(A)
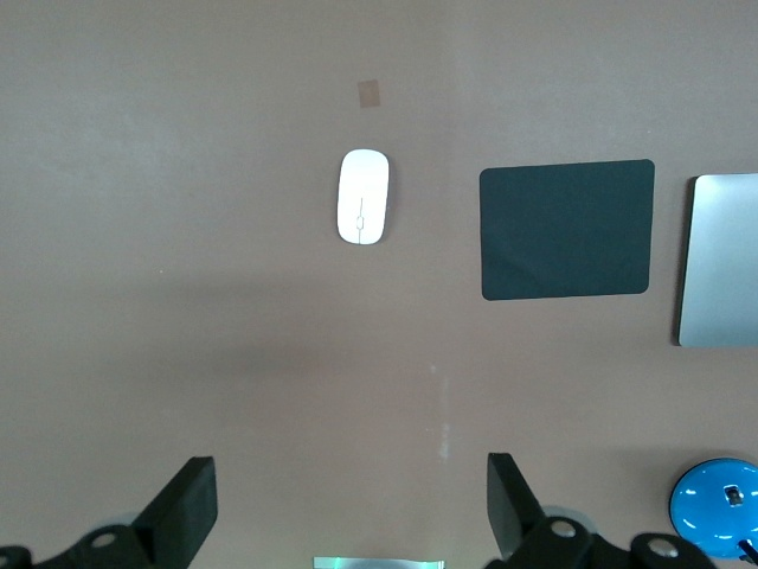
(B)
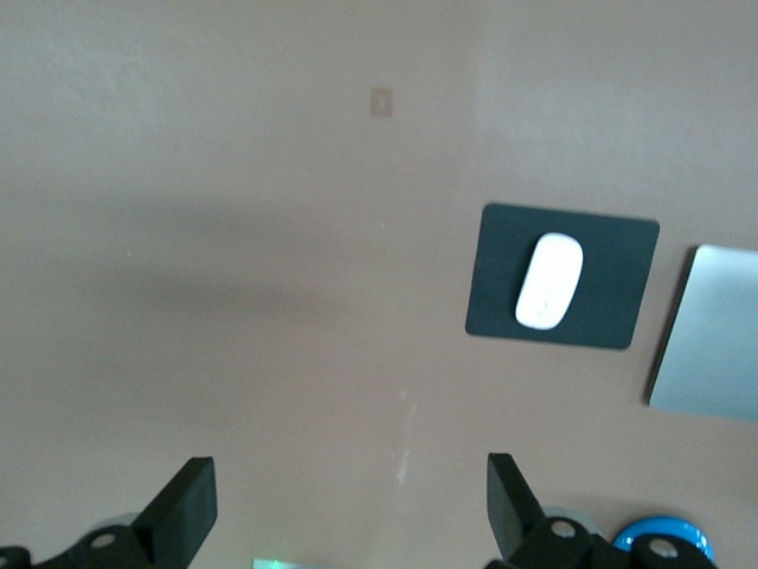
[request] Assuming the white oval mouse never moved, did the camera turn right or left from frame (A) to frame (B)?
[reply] Left
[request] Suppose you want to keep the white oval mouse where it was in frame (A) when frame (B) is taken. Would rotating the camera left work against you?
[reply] Yes
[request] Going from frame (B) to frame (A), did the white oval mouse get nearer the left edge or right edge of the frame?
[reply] Left edge
